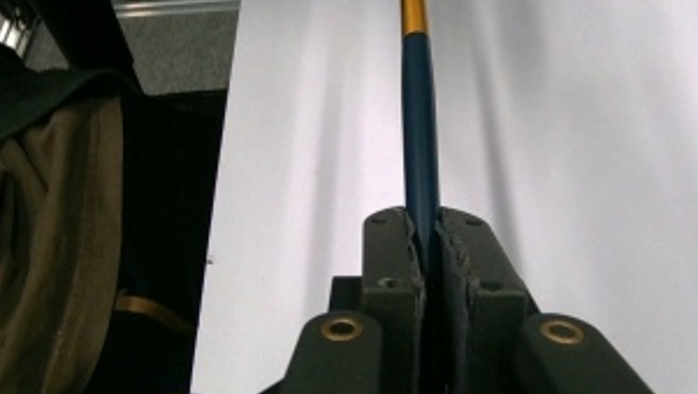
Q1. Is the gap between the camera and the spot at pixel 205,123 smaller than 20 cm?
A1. Nope

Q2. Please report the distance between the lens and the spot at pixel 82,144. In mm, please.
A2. 359

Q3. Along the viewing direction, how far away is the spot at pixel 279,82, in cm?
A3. 25

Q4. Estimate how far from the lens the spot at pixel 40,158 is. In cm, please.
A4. 34

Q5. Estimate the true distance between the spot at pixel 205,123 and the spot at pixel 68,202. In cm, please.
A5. 15

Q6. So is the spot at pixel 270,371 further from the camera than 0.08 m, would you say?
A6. Yep

